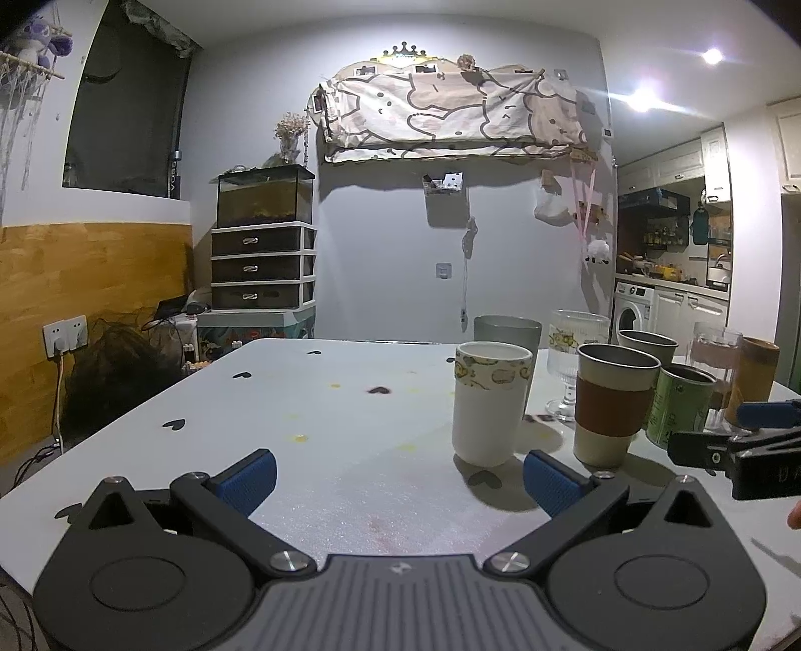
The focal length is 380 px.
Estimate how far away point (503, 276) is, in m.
1.301
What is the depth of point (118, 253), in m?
0.909
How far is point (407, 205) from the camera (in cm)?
125.1
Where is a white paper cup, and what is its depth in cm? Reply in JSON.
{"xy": [490, 371], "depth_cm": 28.5}
